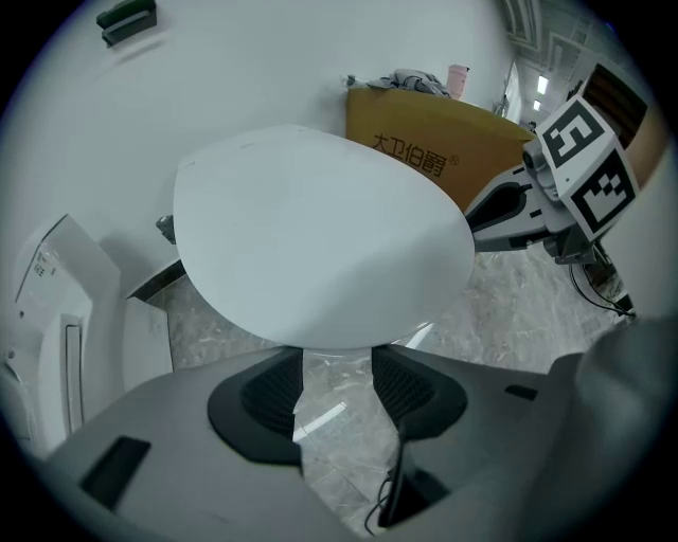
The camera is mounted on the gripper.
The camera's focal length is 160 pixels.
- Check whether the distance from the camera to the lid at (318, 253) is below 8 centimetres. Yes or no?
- No.
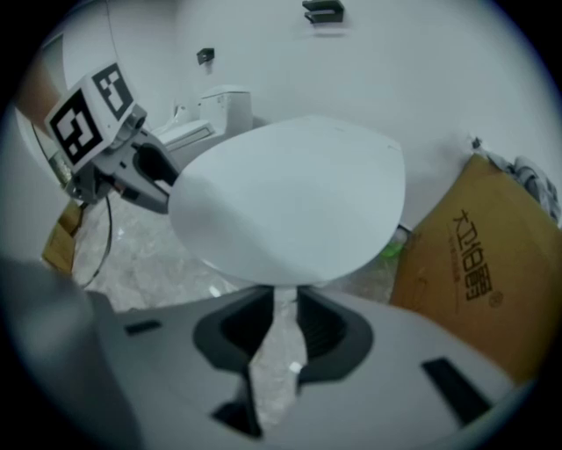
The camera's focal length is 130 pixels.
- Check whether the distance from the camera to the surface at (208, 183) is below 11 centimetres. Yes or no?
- No.
